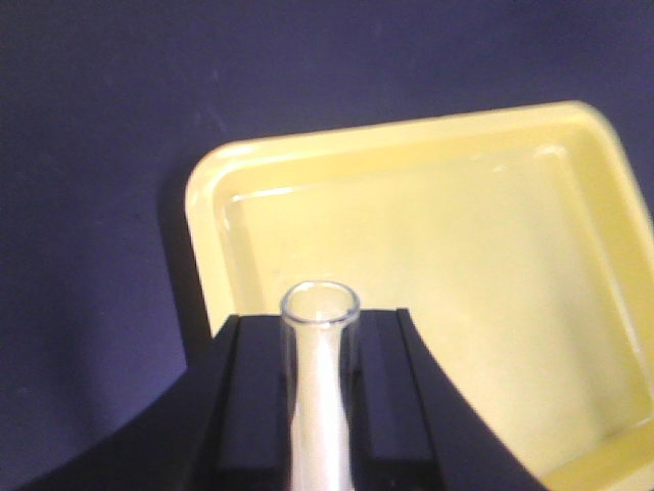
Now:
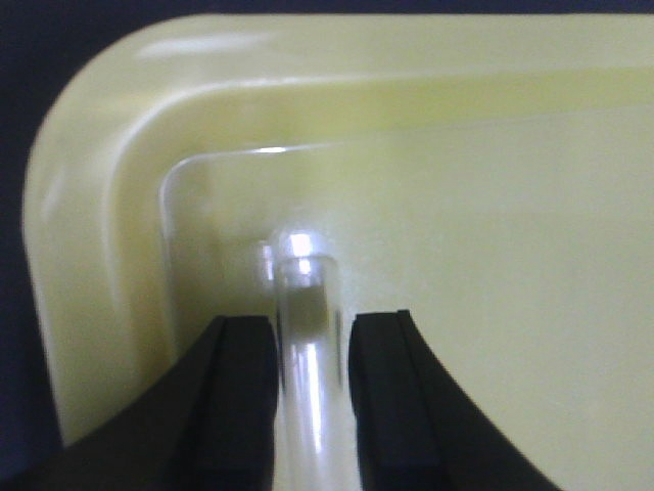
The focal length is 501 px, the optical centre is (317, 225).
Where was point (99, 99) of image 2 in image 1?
[202, 168]
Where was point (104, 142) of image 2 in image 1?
[204, 182]
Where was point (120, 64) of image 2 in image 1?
[208, 157]
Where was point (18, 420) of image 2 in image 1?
[171, 310]
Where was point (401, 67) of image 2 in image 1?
[307, 146]
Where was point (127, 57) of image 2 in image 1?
[210, 154]
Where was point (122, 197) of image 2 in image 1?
[210, 203]
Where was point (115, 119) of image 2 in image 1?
[207, 174]
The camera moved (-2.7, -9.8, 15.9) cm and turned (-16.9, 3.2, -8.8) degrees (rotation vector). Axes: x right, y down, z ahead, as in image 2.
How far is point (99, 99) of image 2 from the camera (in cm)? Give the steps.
Same point in image 1: (202, 168)
Lens distortion: small
Without the rotation = (202, 168) rotated by (16.9, -3.2, 8.8) degrees = (184, -15)
Parallax in y = -15 - 99 = -114 px
Pixels from centre = -15 - 225 = -240 px
Depth = (focal length * move down - pixels from centre * move ahead) / parallax = (501 * (-9.8) - (-240) * 15.9) / (-114) = (-4909.8 - (-3816)) / (-114) = -1093.8 / (-114) = 9.6 cm
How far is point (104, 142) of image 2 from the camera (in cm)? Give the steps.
Same point in image 1: (204, 182)
Lens distortion: small
Without the rotation = (204, 182) rotated by (16.9, -3.2, 8.8) degrees = (185, 2)
Parallax in y = 2 - 142 = -140 px
Pixels from centre = 2 - 225 = -223 px
Depth = (focal length * move down - pixels from centre * move ahead) / parallax = (501 * (-9.8) - (-223) * 15.9) / (-140) = (-4909.8 - (-3545.7)) / (-140) = -1364.1 / (-140) = 9.7 cm
